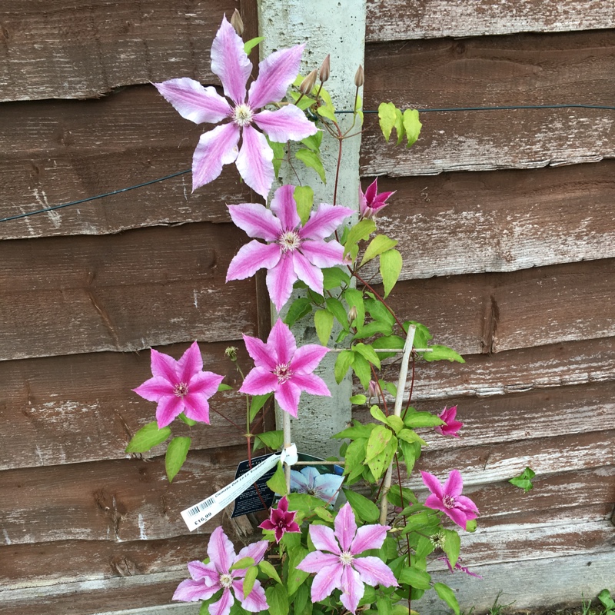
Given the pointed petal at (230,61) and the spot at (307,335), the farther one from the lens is the spot at (307,335).
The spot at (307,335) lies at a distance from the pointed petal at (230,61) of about three hundred forty-eight millimetres.
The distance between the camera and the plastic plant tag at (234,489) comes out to seven hundred fifty-nine millimetres.
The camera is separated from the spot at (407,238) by eight hundred ninety-two millimetres.
